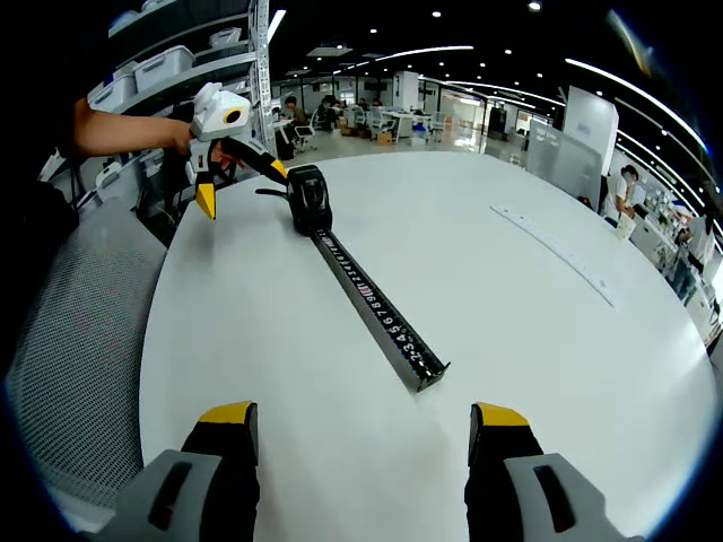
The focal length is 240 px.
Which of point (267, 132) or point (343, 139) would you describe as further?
point (343, 139)

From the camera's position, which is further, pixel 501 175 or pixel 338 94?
pixel 338 94

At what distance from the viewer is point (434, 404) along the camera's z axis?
0.152m

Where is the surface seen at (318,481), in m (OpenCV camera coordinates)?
(-0.029, 0.121, 0.113)

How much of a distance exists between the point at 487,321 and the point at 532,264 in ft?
0.486

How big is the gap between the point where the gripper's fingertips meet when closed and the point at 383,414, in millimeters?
35

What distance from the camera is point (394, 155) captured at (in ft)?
2.119

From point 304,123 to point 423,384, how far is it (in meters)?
4.383

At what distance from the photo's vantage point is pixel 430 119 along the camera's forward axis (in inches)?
152.78

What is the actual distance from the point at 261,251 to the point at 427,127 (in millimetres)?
5016

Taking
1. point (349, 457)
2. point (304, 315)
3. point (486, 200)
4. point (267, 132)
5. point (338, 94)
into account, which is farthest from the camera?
point (338, 94)

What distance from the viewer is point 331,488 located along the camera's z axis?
110mm

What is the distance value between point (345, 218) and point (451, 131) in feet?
18.085

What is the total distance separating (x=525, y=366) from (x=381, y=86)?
6.377 meters

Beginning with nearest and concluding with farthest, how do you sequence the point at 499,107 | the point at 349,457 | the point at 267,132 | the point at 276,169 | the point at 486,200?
1. the point at 349,457
2. the point at 276,169
3. the point at 486,200
4. the point at 267,132
5. the point at 499,107

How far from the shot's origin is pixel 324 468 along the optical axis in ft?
0.394

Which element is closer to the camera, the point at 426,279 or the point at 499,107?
the point at 426,279

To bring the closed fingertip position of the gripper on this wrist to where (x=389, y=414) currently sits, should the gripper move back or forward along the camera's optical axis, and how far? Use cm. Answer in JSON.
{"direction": "forward", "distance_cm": 2.2}

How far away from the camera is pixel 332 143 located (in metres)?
3.905

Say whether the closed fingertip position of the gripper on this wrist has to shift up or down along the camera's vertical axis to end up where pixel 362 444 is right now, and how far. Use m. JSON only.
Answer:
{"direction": "down", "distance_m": 0.040}

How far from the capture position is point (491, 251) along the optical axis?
28.7 centimetres

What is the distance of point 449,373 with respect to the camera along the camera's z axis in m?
0.170

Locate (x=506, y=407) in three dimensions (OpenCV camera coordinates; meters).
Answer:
(0.110, 0.091, 0.145)

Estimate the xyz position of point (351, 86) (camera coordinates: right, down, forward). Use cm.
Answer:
(-29.4, -483.2, 417.5)

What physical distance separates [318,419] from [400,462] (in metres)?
0.063

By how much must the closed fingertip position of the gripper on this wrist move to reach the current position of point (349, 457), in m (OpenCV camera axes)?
(-0.013, 0.046, 0.001)

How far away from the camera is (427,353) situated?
0.167 m
